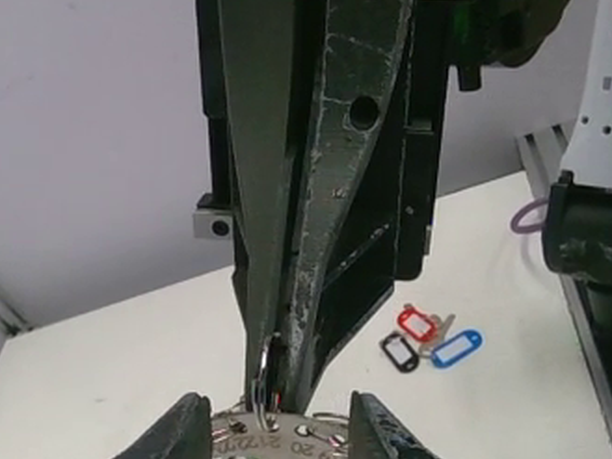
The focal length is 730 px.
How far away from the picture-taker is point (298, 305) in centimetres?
17.7

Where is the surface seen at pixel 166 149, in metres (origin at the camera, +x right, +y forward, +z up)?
(-0.162, 0.858, 0.091)

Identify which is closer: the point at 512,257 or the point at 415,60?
the point at 415,60

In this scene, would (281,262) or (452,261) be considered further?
(452,261)

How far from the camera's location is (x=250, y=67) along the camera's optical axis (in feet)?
0.65

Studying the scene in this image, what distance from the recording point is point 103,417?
0.77 m

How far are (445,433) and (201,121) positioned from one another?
447mm

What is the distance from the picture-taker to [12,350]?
0.95 metres

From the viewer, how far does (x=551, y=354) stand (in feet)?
1.94

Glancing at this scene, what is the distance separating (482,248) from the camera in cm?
72.3

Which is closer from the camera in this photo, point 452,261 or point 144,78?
point 452,261

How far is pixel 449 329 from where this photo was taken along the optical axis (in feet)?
2.16

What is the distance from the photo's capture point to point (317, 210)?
0.611 ft

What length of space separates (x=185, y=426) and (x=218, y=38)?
5.08 inches

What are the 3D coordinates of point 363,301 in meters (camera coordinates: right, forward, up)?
(0.017, 0.219, -0.022)

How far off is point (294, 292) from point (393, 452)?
77 millimetres

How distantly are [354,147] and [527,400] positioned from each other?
43.9 centimetres

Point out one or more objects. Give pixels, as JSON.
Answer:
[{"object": "keyring", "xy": [319, 432]}]
